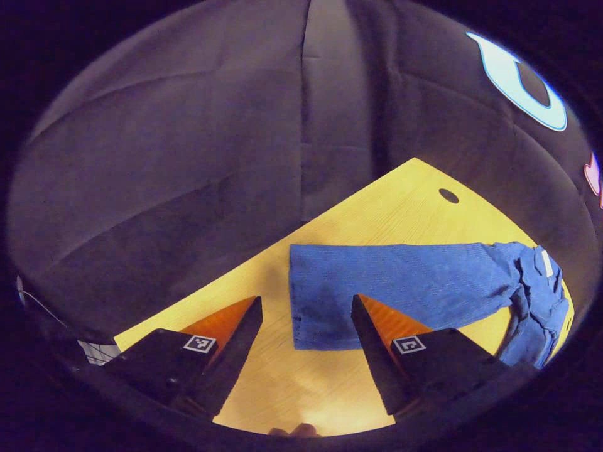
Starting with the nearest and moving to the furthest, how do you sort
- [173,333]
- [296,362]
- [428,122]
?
[173,333] < [296,362] < [428,122]

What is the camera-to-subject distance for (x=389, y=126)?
0.443 m

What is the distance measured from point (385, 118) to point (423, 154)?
0.486 feet

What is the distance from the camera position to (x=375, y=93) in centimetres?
38.9

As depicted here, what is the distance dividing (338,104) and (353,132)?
10.3cm

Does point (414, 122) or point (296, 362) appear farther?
point (414, 122)

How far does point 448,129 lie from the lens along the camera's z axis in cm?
32.9

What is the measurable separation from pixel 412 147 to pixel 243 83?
0.453 metres

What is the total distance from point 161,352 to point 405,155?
24.41 inches

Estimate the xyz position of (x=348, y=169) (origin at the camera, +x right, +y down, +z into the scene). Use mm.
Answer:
(142, -195, 579)

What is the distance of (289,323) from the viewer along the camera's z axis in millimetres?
179

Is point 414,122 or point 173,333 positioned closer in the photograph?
point 173,333

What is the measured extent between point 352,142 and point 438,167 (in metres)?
0.253

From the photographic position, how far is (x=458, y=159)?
0.362 m

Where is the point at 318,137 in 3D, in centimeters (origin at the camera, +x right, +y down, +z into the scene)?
(4.5, -27.4, 49.5)

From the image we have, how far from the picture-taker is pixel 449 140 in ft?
1.145

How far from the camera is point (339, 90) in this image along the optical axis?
39.2 cm

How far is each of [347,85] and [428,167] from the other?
0.323 meters

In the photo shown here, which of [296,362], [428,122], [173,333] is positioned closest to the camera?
[173,333]

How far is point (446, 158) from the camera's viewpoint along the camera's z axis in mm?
388

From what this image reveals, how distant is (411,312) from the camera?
0.181m

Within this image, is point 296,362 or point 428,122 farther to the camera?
point 428,122

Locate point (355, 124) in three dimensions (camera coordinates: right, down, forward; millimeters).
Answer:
(146, -316, 470)
